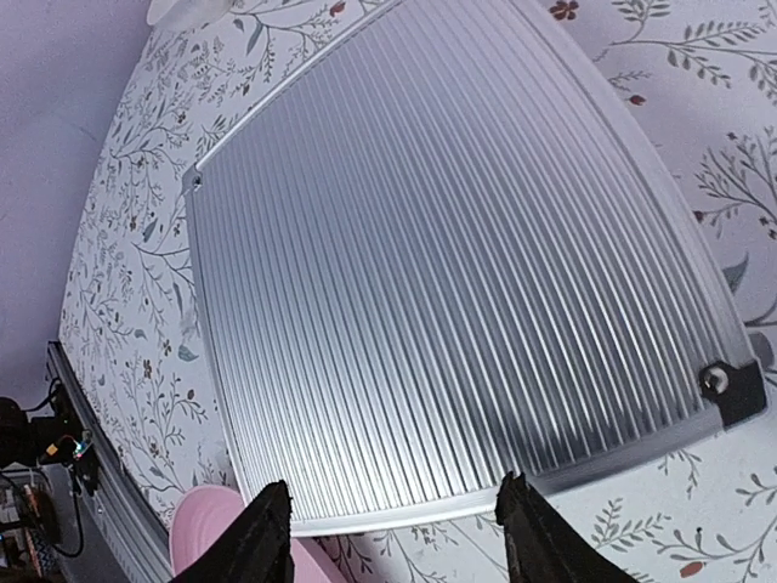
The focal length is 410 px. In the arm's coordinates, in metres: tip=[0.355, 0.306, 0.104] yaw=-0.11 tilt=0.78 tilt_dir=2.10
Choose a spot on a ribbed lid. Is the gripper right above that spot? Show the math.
Ribbed lid: at (449, 255)
Where the gripper would land: (448, 469)
Error right in the picture ≈ 0.003 m
Error up in the picture ≈ 0.068 m
Picture right, in the arm's axes = (cos(yaw), sin(yaw)) = (cos(-0.11), sin(-0.11)) = (0.994, -0.110)
Picture up, in the arm's axes = (-sin(yaw), cos(yaw)) = (0.110, 0.994)
Move = error right · picture right + error up · picture up = 0.003 · (0.994, -0.110) + 0.068 · (0.110, 0.994) = (0.010, 0.067) m
New position = tip + move = (0.355, 0.306) + (0.010, 0.067) = (0.365, 0.373) m
Length of the move = √(0.010² + 0.067²) = 0.068 m
Lined up (within 0.02 m)? 0.068 ≥ 0.02, so no
